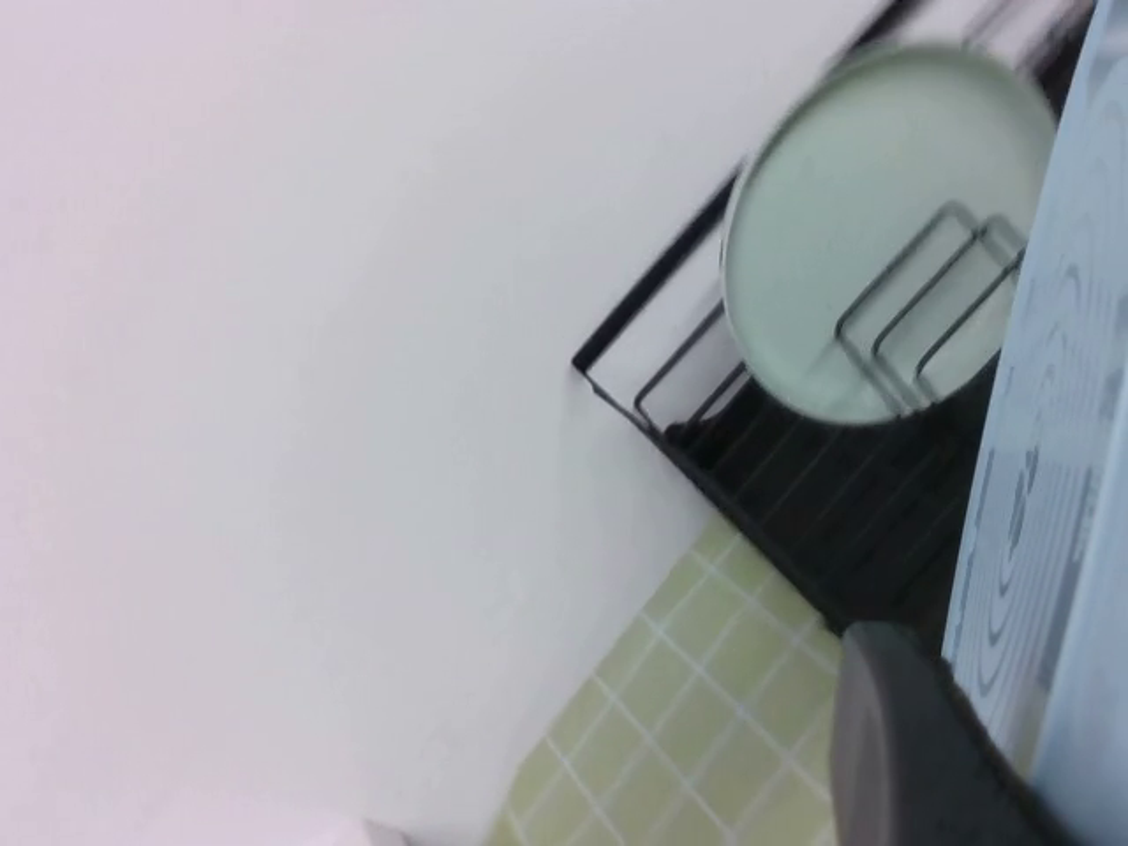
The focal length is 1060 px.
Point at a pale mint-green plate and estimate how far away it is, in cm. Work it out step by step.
Position in the image: (919, 127)
Edge pixels: (827, 419), (924, 46)
Size in pixels = √((924 - 827)² + (419 - 46)²) = 385 px
Actual size ≈ 19.1 cm
Depth = focal length · actual size / size in pixels = 1060 · 19.1 / 385 = 52.6 cm
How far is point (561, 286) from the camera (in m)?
0.618
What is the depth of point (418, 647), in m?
0.665
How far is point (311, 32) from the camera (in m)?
0.509
